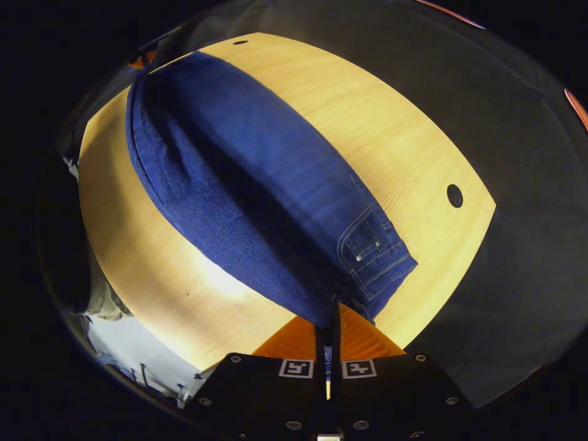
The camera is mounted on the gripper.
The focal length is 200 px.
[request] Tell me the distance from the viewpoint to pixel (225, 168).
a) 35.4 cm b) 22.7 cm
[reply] b) 22.7 cm
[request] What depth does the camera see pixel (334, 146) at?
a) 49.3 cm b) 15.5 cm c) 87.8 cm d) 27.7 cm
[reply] d) 27.7 cm
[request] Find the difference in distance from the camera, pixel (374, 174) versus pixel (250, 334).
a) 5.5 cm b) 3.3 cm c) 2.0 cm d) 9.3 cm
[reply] a) 5.5 cm
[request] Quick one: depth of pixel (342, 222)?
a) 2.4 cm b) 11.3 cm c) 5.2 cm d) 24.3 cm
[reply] d) 24.3 cm
